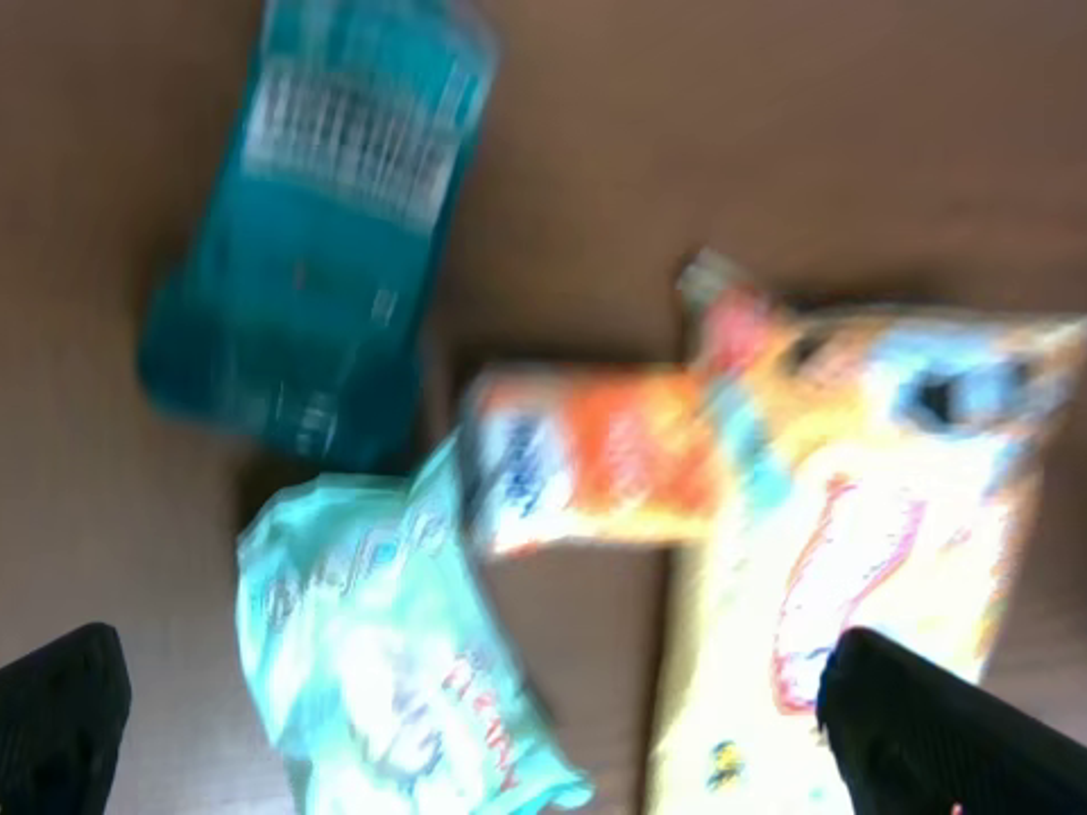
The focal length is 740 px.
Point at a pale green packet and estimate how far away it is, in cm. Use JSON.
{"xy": [406, 727], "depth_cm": 19.3}
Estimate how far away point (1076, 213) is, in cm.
31.9
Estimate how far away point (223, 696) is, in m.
0.21
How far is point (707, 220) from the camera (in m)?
0.27
